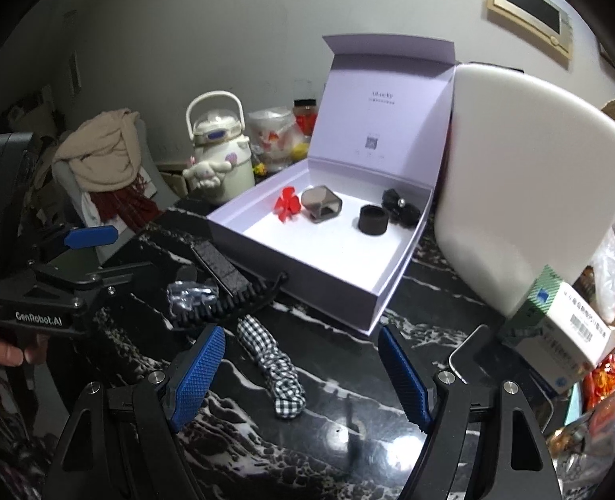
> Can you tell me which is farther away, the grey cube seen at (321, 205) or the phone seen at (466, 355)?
the grey cube
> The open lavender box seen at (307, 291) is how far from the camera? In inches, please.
around 9.4 in
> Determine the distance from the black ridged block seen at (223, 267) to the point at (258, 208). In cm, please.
around 12.1 cm
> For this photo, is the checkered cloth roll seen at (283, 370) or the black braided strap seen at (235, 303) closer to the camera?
the checkered cloth roll
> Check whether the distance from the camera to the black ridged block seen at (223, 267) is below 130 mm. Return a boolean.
false
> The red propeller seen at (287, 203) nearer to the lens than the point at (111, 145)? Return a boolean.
true
